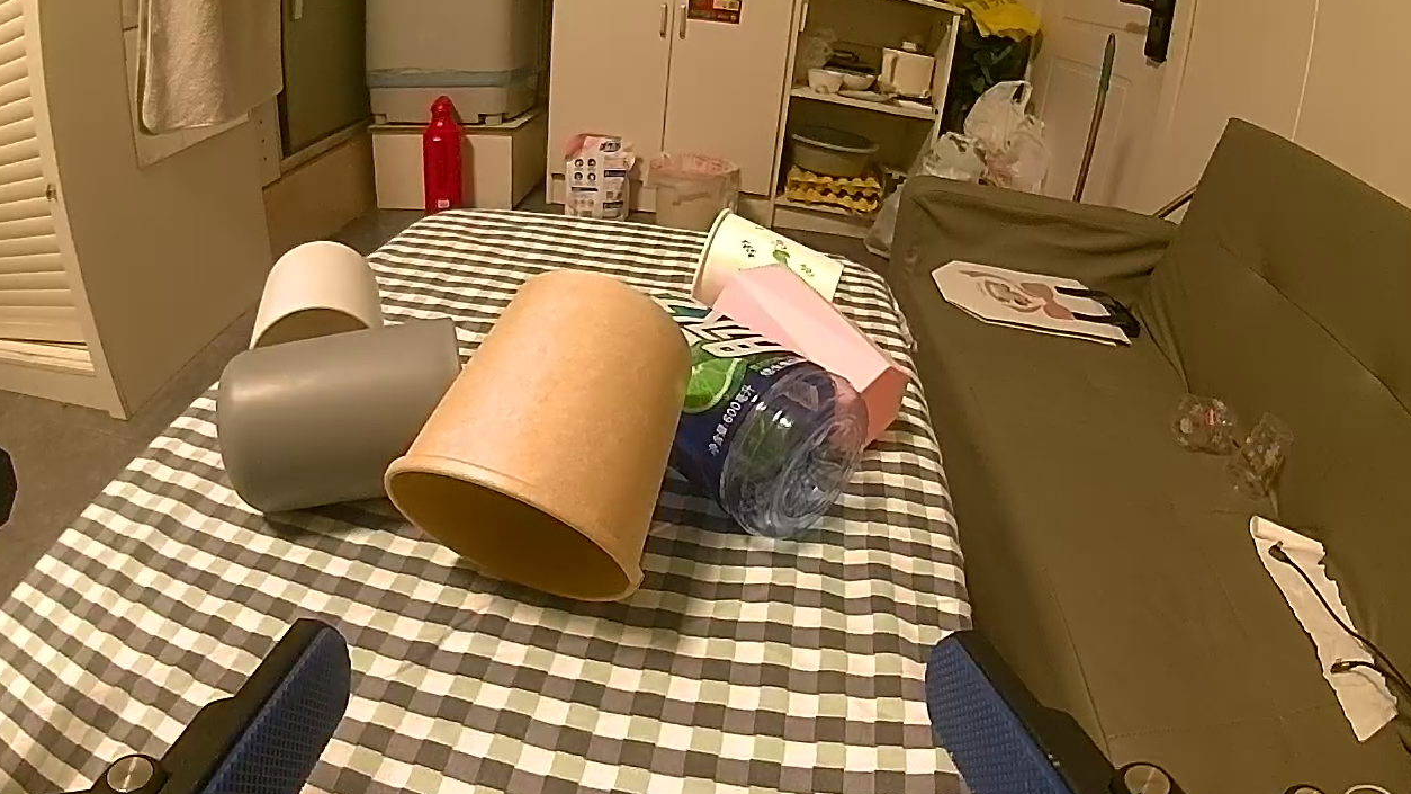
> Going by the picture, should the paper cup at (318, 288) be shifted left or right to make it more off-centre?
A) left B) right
A
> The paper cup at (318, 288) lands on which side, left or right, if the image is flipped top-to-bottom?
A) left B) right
A
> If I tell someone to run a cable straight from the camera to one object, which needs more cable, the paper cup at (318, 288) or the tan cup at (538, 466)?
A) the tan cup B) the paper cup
B
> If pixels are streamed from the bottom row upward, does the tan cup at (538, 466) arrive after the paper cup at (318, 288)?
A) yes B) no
B
